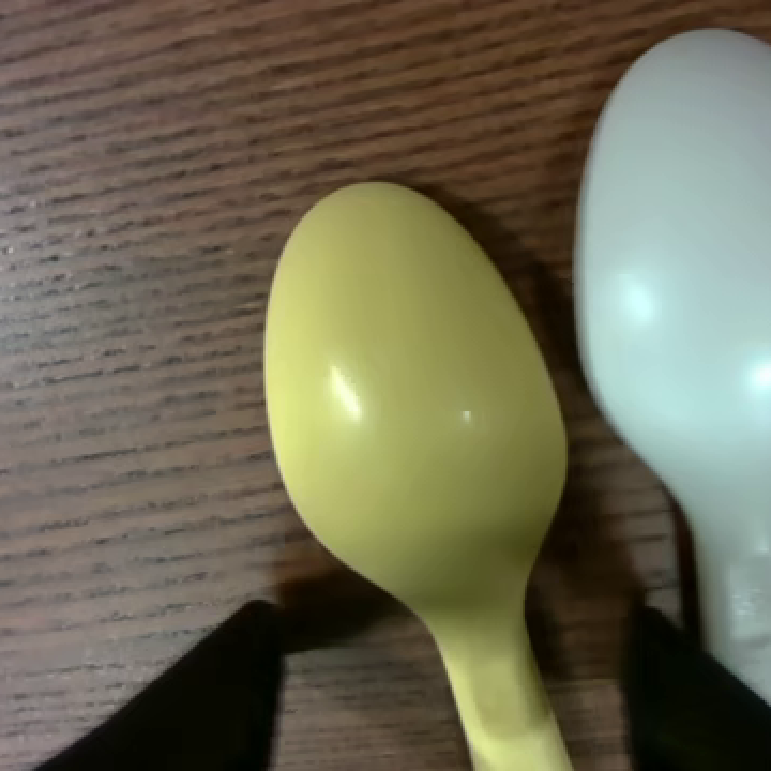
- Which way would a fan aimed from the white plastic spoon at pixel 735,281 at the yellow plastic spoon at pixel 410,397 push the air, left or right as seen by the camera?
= left
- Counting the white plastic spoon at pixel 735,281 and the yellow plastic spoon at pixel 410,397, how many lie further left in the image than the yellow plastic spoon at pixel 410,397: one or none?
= none
